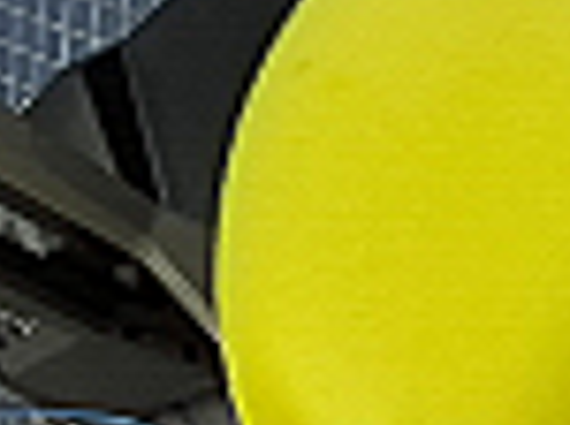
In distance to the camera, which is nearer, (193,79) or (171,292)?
(171,292)

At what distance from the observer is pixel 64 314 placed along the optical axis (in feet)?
0.98

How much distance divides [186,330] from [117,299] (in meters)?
0.04

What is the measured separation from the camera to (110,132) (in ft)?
1.83

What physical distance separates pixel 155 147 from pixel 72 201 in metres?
0.27

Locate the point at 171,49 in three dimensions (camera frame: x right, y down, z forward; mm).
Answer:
(-91, -132, 555)

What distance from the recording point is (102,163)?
55.6cm

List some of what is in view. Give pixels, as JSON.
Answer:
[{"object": "bright yellow sponge", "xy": [566, 231]}]

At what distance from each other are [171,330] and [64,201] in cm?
7.8

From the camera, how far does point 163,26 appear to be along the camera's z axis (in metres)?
0.56

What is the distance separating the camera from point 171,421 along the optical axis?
0.38 metres

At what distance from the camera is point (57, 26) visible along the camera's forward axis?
3.148ft

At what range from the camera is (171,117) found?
1.835 feet

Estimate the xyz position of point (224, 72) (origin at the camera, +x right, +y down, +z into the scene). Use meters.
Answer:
(-0.045, -0.106, 0.516)

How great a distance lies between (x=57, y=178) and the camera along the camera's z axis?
1.007ft

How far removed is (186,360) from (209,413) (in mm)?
55
